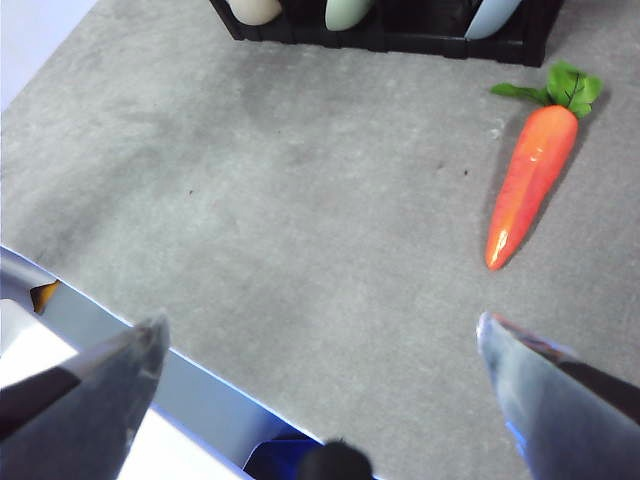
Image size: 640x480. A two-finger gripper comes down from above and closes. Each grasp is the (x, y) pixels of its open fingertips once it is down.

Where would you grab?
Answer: [[490, 186], [557, 206]]

